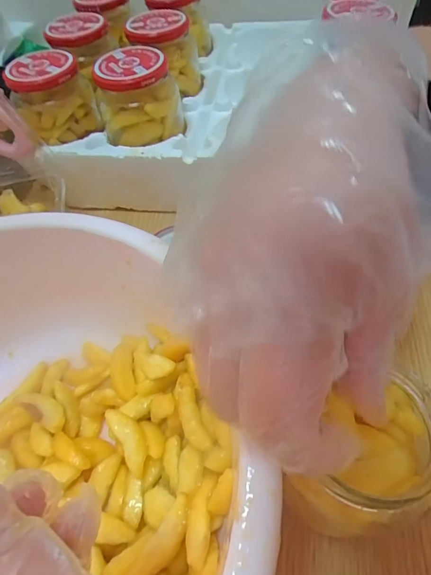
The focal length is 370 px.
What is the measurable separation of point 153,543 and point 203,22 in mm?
573

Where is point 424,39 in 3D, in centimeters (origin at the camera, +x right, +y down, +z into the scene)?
(13.4, -15.9, 23.8)

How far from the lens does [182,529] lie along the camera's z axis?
0.209 meters

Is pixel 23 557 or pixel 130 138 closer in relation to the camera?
pixel 23 557

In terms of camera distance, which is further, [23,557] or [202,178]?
[202,178]

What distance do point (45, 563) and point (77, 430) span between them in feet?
0.706

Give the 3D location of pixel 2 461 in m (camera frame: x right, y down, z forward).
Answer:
(-0.153, 0.125, 0.267)

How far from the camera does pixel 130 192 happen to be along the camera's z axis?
0.408m

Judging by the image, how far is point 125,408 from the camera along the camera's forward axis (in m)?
0.265

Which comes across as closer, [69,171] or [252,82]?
[69,171]

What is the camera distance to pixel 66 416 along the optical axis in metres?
0.278

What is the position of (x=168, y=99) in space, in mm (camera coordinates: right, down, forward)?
(-47, -187, 368)

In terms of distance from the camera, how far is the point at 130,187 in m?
0.402

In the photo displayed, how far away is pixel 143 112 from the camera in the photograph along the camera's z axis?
355 mm

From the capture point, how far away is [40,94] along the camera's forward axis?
35.9 cm

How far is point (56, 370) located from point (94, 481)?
0.096m

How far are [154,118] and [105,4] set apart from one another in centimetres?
22.5

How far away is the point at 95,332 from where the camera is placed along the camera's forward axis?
317mm

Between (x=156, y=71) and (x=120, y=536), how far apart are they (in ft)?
1.199

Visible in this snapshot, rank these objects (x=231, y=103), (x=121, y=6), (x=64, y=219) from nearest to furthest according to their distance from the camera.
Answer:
1. (x=64, y=219)
2. (x=231, y=103)
3. (x=121, y=6)

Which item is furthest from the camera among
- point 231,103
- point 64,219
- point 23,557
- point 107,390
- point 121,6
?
point 121,6

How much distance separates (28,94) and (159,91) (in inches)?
4.97

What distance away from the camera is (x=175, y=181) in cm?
38.5
